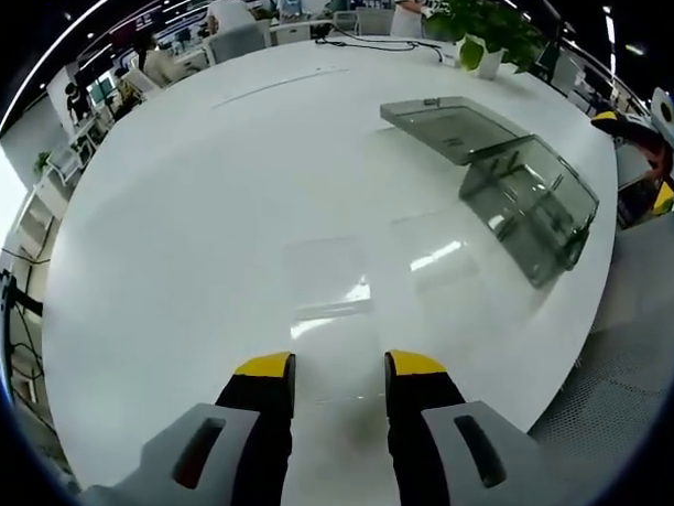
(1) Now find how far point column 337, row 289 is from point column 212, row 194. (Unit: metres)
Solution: 0.15 m
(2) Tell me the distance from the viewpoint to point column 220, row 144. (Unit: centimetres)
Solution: 24 cm
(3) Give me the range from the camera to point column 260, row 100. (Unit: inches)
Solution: 12 in
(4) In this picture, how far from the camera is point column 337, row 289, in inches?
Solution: 6 in
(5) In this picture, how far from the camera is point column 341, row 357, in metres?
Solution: 0.12 m
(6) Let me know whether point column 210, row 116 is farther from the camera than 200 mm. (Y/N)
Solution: Y
